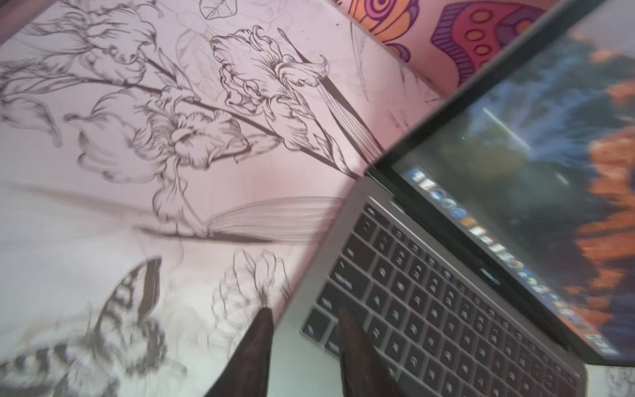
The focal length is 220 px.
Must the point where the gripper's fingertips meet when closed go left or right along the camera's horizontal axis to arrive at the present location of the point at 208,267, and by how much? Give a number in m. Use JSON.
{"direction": "left", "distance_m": 0.063}

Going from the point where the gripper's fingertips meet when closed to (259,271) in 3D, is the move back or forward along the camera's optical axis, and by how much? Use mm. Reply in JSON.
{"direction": "forward", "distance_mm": 55}

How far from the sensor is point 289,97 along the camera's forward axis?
0.182 meters

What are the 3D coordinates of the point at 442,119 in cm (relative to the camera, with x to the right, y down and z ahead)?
(8.3, -4.3, 13.6)

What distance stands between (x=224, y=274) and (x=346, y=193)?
107 mm

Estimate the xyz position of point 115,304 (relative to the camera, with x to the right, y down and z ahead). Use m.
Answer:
(-0.106, 0.057, 0.123)

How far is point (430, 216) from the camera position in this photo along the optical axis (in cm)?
18.6

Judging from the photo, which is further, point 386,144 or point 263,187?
point 386,144

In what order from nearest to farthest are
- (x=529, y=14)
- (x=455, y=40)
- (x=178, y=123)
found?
1. (x=178, y=123)
2. (x=529, y=14)
3. (x=455, y=40)

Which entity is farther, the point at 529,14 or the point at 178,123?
the point at 529,14

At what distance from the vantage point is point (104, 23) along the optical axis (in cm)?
14.7

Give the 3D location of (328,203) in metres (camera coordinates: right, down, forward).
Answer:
(0.017, 0.007, 0.176)

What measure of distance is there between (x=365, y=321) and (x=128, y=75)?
225mm

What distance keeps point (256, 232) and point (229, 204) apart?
26 millimetres

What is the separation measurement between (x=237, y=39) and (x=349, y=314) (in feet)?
0.645

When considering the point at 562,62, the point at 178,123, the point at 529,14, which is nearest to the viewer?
the point at 562,62

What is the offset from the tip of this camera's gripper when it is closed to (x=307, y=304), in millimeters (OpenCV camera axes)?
(0, 18, 53)

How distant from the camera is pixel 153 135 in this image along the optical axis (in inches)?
5.70

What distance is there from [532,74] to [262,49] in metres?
0.173

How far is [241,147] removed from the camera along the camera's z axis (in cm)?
16.2

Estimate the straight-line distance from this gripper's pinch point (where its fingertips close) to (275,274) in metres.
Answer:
0.062

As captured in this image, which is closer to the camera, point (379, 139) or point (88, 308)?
point (88, 308)

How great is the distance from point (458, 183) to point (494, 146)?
3.1 cm

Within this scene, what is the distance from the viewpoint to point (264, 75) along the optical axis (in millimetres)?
178

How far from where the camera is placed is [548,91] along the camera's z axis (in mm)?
110

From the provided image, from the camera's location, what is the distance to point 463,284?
193mm

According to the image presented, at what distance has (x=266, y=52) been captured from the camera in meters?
0.182
